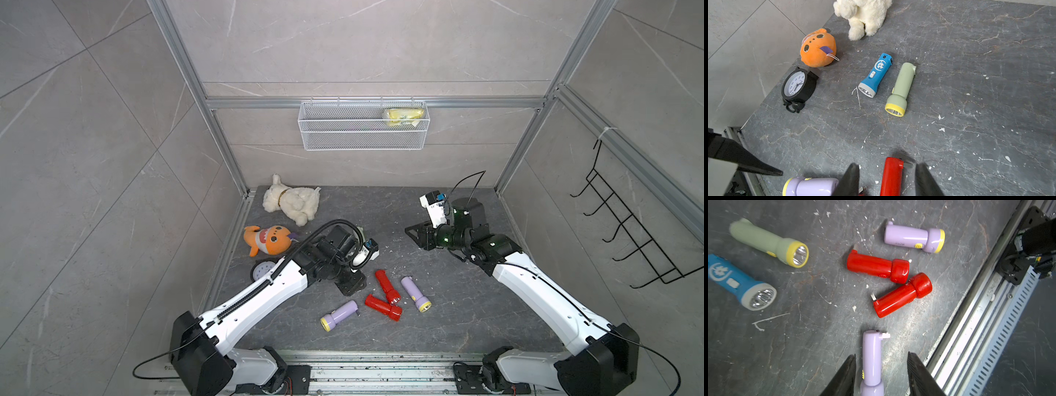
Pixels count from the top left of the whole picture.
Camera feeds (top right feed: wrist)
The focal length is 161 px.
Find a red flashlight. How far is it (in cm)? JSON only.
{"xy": [890, 185], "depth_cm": 29.1}
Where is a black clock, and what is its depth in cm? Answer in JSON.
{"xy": [798, 85], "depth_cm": 51.3}
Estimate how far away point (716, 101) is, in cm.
56.7
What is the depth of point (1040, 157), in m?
0.255
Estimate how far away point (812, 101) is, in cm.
50.0
